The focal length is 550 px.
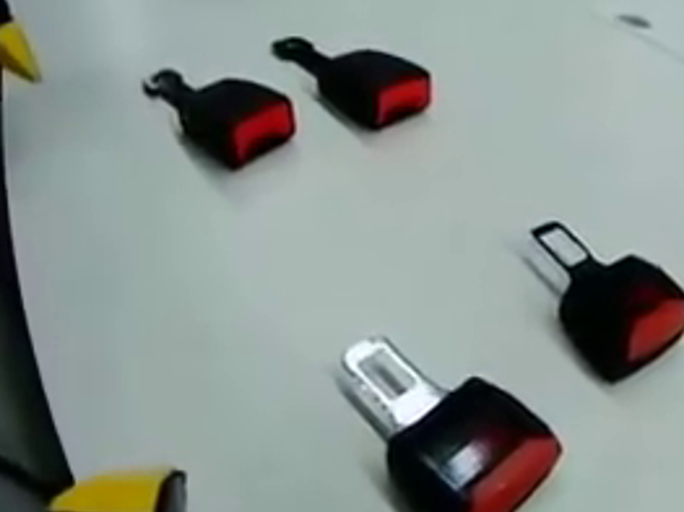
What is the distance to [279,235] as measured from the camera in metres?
0.28

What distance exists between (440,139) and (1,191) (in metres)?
0.32

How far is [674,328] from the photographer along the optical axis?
0.21 m

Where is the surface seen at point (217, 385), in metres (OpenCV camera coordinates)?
(-0.053, 0.053, 0.221)

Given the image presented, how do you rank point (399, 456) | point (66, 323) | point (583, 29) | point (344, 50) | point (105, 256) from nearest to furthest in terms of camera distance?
point (399, 456) < point (66, 323) < point (105, 256) < point (344, 50) < point (583, 29)

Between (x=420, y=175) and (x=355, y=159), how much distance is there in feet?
0.13

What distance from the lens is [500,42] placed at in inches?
17.30

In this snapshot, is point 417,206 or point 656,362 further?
point 417,206

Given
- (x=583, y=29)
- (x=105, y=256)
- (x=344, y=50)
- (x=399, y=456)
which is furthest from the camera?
(x=583, y=29)

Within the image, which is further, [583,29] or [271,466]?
[583,29]

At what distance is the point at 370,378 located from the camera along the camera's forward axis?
217 mm

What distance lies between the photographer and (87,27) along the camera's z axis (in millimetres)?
502

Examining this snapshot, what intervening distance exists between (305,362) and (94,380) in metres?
0.10

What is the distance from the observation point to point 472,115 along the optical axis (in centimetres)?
35.5

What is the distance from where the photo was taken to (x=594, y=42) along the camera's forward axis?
1.484ft

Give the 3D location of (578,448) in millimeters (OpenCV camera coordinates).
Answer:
(90, 77, 193)

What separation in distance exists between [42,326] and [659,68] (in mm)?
513

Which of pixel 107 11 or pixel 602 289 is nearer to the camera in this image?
pixel 602 289

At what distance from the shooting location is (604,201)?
0.29 m

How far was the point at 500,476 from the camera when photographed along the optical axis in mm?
164

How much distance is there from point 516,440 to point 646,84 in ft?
1.19

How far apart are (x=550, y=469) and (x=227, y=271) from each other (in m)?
0.17

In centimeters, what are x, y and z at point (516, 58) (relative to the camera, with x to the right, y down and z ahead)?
(14.1, -16.4, 41.9)
